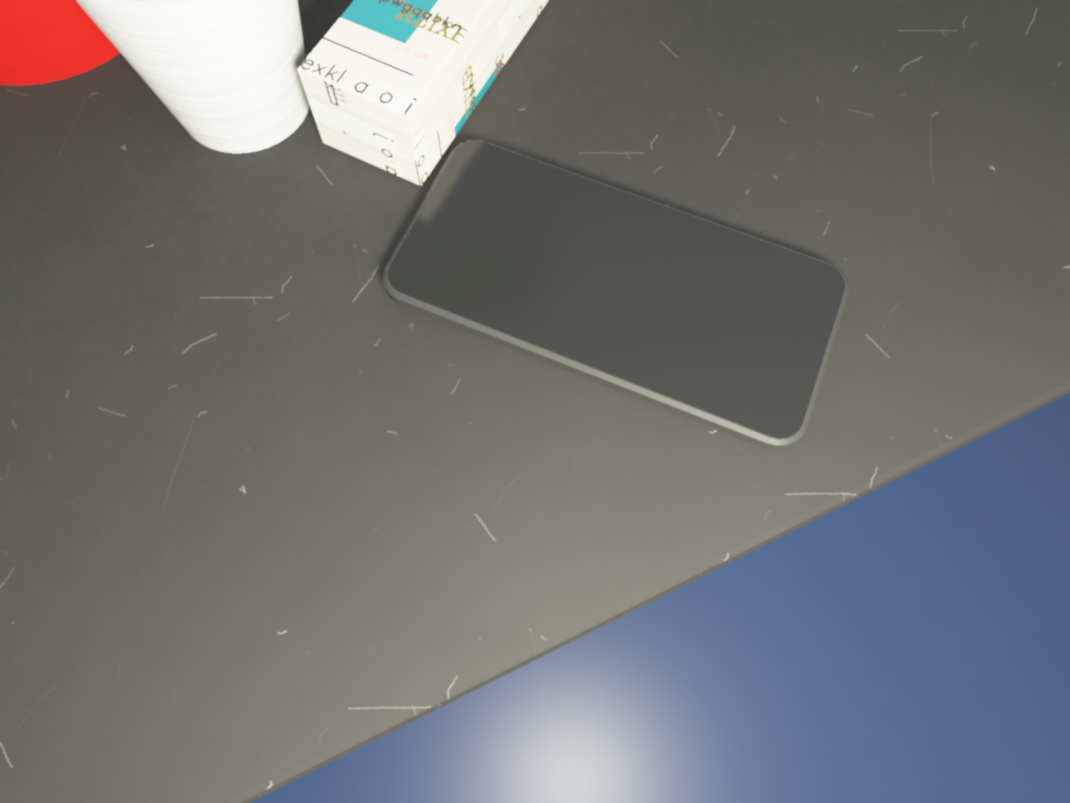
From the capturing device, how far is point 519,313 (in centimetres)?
27.9

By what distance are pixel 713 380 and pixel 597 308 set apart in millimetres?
48

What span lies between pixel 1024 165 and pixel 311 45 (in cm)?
30.0

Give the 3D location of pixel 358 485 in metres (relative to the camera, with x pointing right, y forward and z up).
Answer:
(-0.060, 0.263, -0.028)

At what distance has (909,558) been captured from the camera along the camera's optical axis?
99.8 centimetres

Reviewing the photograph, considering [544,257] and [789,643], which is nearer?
[544,257]

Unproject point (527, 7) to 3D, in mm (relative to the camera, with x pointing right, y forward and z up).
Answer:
(-3, 327, 165)

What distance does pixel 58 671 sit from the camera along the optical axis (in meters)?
0.240

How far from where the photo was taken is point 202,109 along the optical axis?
28.5 cm

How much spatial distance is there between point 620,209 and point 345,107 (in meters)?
0.108

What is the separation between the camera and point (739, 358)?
27.3 cm

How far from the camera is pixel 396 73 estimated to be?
10.92 inches

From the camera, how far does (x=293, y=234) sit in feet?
0.983

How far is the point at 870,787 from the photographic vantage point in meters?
0.899

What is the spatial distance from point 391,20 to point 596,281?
0.400 ft

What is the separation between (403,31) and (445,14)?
1.7 cm

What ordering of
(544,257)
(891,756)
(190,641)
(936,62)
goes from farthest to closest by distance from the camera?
(891,756) → (936,62) → (544,257) → (190,641)

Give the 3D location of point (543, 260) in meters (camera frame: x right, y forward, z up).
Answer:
(0.003, 0.287, 0.052)

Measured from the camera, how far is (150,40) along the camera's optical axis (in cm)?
25.0

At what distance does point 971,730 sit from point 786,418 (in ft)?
2.874

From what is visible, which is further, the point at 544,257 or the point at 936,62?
the point at 936,62

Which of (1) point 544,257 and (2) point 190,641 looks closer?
(2) point 190,641

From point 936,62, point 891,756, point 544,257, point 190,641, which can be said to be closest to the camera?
point 190,641
